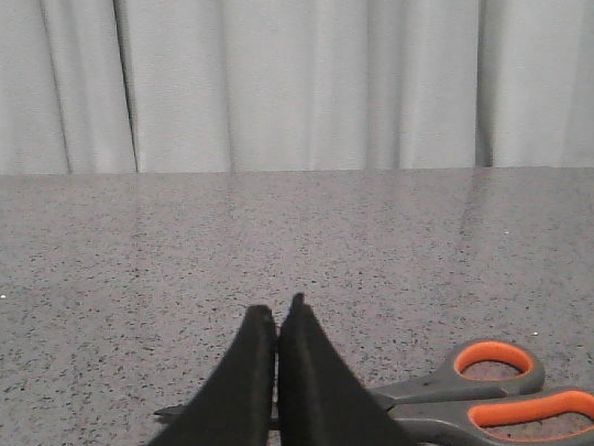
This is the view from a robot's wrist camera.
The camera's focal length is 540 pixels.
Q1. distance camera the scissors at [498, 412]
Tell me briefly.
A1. The depth is 9.8 in.

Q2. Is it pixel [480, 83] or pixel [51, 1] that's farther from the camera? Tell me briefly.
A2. That's pixel [480, 83].

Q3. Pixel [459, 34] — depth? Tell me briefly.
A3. 23.1 in from the camera.

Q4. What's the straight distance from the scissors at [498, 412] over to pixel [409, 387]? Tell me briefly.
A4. Around 1.5 in.

